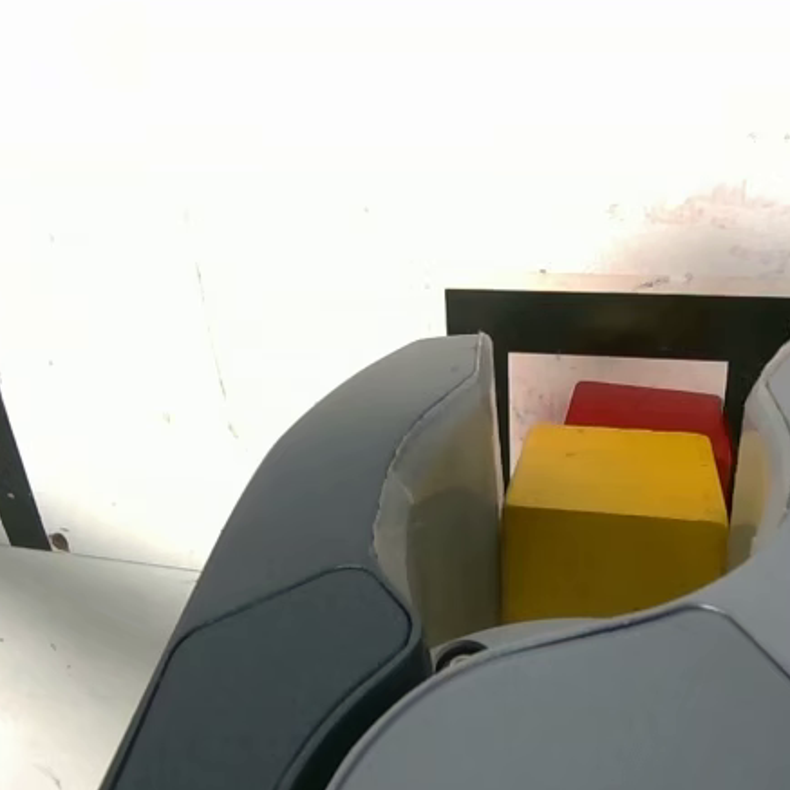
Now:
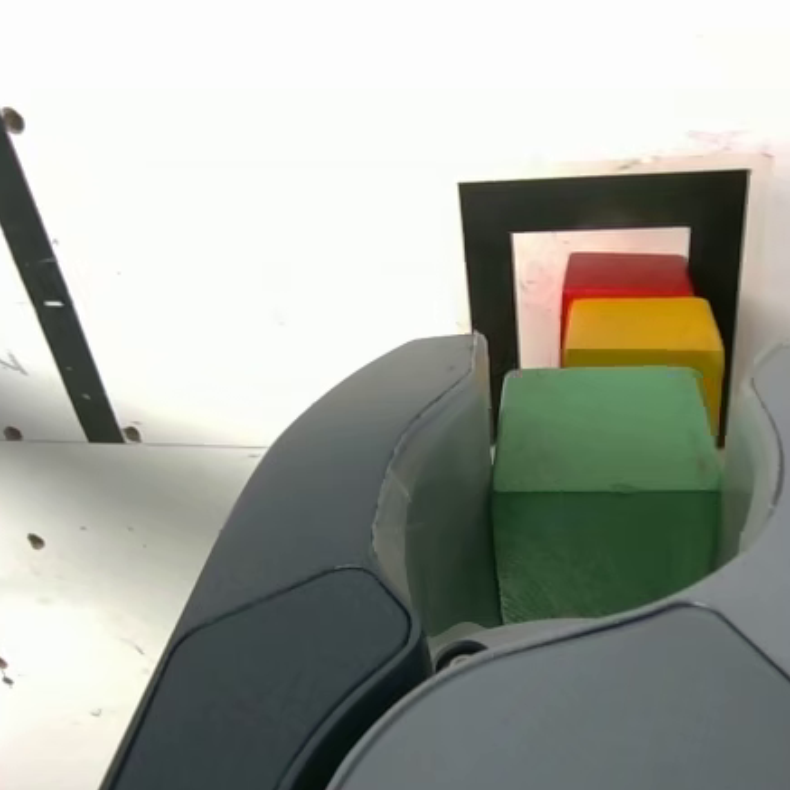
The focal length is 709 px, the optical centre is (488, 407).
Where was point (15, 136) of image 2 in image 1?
out of view
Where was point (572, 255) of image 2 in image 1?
[579, 384]
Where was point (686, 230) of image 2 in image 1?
[723, 365]
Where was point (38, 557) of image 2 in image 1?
out of view
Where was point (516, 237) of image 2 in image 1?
[512, 358]
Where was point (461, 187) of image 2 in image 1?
[450, 293]
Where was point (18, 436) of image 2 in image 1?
out of view
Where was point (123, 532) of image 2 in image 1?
[46, 648]
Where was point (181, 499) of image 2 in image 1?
[112, 619]
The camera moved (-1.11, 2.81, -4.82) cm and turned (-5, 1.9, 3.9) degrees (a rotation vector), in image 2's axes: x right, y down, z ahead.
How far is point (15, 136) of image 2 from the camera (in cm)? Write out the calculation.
Match in image 1: out of view, so can't triangulate
Depth by eye ≈ 26.4 cm
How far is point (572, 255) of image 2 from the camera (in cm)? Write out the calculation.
Match in image 1: (579, 384)
Lens distortion: small
Without the rotation = (579, 384) rotated by (5, -1.9, -3.9) degrees = (552, 317)
Parallax in y = 317 − 255 = 62 px
Pixels from centre = 317 − 407 = -90 px
Depth = (focal length × move down − pixels from centre × move ahead) / parallax = (709 × 2.81 − (-90) × (-4.82)) / 62 = (1992.29 − 433.8) / 62 = 1558.49 / 62 = 25.1 cm
